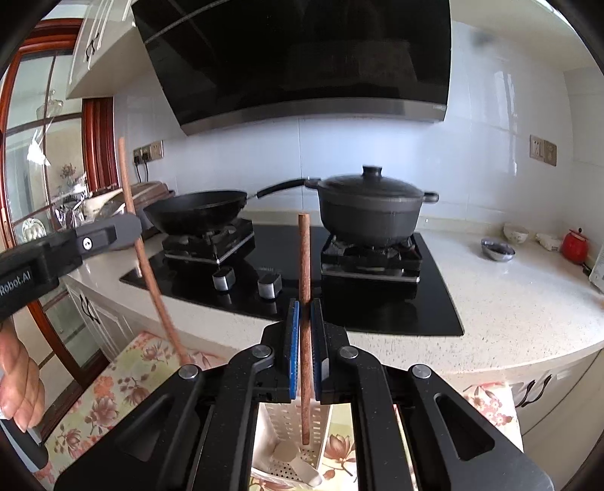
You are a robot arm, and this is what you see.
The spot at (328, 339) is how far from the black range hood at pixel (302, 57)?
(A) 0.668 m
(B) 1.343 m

A

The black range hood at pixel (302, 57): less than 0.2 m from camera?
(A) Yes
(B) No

B

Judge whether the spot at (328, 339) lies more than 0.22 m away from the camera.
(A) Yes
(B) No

B

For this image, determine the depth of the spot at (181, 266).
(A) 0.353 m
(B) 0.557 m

B

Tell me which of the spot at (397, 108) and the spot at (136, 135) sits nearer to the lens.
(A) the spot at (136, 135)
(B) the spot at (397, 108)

B

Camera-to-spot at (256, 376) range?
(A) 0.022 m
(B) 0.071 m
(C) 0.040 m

B

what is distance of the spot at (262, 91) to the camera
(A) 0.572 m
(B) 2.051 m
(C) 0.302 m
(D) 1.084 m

A

